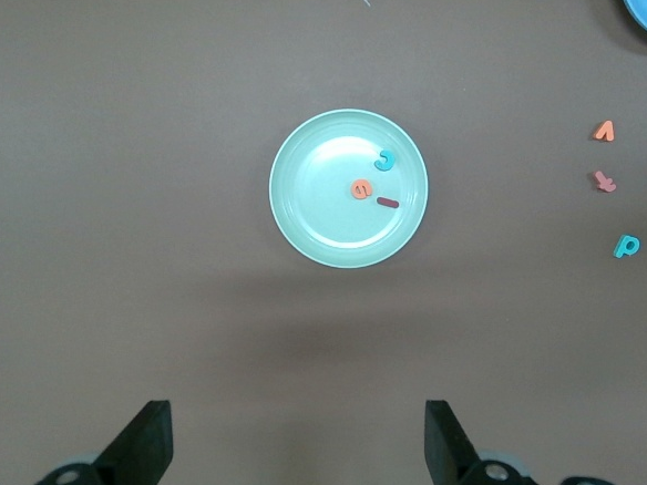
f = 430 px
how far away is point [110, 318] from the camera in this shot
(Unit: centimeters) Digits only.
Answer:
59.2
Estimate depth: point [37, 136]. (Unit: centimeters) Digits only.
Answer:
55.6
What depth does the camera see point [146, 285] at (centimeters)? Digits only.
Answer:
58.4
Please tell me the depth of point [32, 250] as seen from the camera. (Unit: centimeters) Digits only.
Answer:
58.0
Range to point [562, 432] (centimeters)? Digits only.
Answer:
60.6
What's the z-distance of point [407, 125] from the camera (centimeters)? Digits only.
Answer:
54.6
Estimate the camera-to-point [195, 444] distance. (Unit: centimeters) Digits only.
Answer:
62.0
